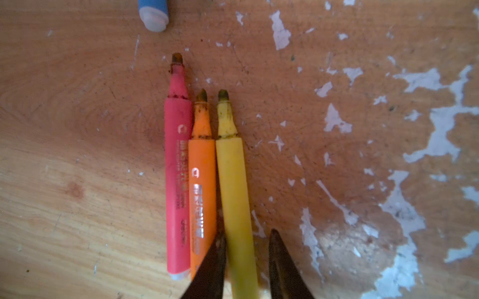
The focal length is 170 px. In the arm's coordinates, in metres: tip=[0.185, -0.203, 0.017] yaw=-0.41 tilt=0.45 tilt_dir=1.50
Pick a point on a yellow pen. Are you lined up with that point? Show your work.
Yellow pen: pixel (230, 156)
Going straight down, the gripper lands at: (242, 240)
Error right in the image: about -0.005 m
Error up in the image: about 0.045 m
Image right, in the arm's axes = (cos(yaw), sin(yaw)) = (cos(-0.41), sin(-0.41)) = (0.917, -0.399)
Image up, in the arm's axes = (-sin(yaw), cos(yaw)) = (0.399, 0.917)
Move = error right * image right + error up * image up = -0.005 * (0.917, -0.399) + 0.045 * (0.399, 0.917) = (0.013, 0.043) m
New position = tip + move = (0.185, -0.203) + (0.013, 0.043) = (0.198, -0.160) m
Length of the move = sqrt(0.013^2 + 0.043^2) = 0.045 m
Lined up (within 0.02 m)? 0.045 >= 0.02, so no
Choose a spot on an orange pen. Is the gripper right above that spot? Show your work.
Orange pen: pixel (202, 155)
Going straight down, the gripper lands at: (242, 240)
Error right in the image: about -0.022 m
Error up in the image: about 0.045 m
Image right, in the arm's axes = (cos(yaw), sin(yaw)) = (cos(-0.41), sin(-0.41)) = (0.917, -0.399)
Image up, in the arm's axes = (-sin(yaw), cos(yaw)) = (0.399, 0.917)
Move = error right * image right + error up * image up = -0.022 * (0.917, -0.399) + 0.045 * (0.399, 0.917) = (-0.002, 0.050) m
New position = tip + move = (0.185, -0.203) + (-0.002, 0.050) = (0.183, -0.153) m
Length of the move = sqrt((-0.002)^2 + 0.050^2) = 0.050 m
Lined up (within 0.02 m)? 0.050 >= 0.02, so no
